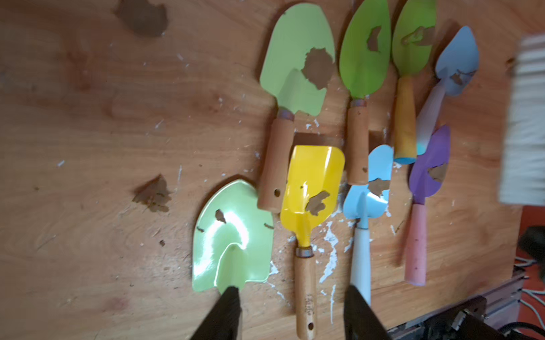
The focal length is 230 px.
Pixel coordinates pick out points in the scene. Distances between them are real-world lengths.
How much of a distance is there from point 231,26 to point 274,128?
0.292 ft

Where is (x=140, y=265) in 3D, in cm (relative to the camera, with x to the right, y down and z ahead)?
(-10.7, 7.3, 19.3)

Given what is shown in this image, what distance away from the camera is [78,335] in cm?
18.2

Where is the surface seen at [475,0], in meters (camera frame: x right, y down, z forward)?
(0.316, -0.247, 0.328)

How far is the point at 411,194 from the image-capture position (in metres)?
0.317

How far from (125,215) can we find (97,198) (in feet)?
0.072

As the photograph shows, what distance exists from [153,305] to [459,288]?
0.506 meters

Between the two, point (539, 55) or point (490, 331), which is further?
point (490, 331)

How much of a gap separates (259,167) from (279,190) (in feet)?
0.126

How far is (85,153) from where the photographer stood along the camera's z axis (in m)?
0.171

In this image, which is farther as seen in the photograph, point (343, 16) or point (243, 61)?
point (343, 16)

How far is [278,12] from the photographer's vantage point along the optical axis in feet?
0.698

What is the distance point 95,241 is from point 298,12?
0.826 feet

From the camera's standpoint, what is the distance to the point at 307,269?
9.15 inches

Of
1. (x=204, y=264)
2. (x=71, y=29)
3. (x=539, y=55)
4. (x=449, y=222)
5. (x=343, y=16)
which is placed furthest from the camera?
(x=449, y=222)

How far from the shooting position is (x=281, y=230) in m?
0.242

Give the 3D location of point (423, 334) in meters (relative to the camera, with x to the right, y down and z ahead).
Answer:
(0.263, 0.268, 0.373)

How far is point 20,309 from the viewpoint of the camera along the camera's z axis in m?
0.168

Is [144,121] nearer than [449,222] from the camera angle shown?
Yes

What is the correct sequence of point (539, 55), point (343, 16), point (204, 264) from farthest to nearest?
point (343, 16) > point (204, 264) > point (539, 55)

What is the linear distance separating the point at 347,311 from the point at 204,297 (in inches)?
6.76

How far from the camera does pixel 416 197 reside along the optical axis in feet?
1.037

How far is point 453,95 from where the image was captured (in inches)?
12.47
